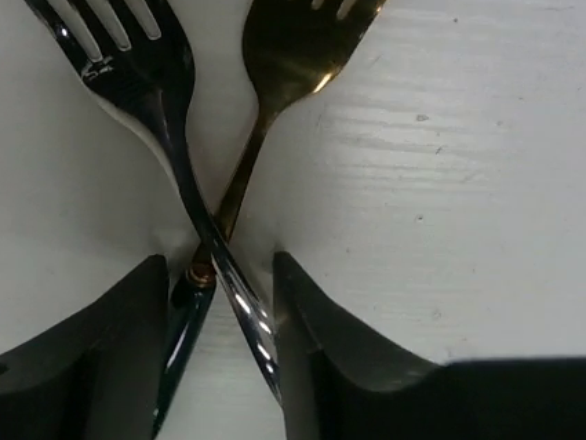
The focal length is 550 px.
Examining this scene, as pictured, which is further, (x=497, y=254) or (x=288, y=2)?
(x=497, y=254)

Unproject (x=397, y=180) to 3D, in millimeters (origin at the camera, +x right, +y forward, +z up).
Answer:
(25, 136, 10)

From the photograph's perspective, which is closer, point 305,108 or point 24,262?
point 305,108

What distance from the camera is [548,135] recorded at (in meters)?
0.130

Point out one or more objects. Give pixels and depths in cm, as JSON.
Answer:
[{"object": "silver fork", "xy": [126, 68], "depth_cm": 11.2}, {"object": "gold fork", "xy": [298, 68], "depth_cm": 11.6}]

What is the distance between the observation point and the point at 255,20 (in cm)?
11.0

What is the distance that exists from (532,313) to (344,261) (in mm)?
60

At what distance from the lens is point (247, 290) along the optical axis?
0.148m

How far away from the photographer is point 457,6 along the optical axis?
0.365ft

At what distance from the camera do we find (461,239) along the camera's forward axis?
0.485 feet

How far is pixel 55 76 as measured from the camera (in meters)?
0.115

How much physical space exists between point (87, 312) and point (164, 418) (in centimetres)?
10.2

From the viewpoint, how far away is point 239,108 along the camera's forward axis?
0.122m

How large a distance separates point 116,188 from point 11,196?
2.8 centimetres

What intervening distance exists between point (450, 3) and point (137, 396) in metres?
0.100

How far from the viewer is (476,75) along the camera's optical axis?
0.395 ft

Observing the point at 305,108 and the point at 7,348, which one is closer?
the point at 305,108

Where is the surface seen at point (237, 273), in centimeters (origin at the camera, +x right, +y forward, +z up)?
(-1.5, 14.5, -1.4)
